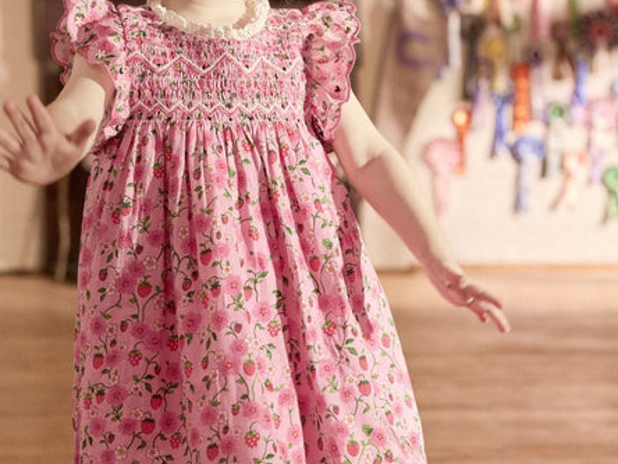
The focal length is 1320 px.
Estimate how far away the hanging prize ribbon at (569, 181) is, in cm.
673.8
